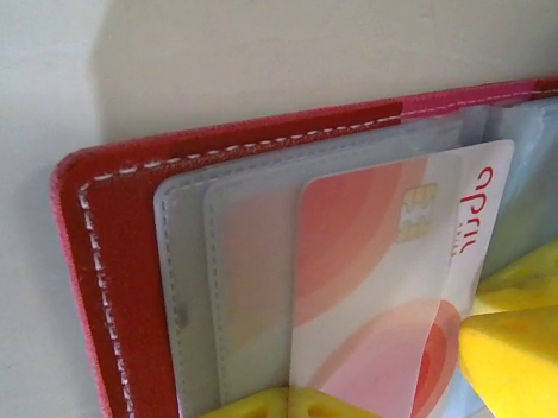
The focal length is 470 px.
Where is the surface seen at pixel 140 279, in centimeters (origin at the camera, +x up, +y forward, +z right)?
(-1.0, 6.8, -2.0)

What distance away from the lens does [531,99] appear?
0.352 ft

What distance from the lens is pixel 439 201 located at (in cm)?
9.5

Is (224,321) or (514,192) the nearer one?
(224,321)

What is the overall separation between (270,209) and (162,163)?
19 mm

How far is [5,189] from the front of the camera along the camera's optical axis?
2.28 inches

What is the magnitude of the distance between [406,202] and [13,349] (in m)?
0.071

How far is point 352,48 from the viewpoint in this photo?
0.078 m

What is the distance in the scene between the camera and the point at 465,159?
0.094 meters

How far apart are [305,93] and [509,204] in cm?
6.5

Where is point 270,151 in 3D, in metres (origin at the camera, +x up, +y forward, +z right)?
(0.009, 0.074, -0.001)

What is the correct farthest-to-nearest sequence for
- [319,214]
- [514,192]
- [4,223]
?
[514,192], [319,214], [4,223]

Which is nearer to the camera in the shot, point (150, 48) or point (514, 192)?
point (150, 48)

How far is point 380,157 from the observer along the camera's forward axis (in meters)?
0.085

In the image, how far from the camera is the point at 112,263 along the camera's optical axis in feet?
0.214

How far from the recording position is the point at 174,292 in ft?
0.234

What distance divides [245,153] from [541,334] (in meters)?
0.070
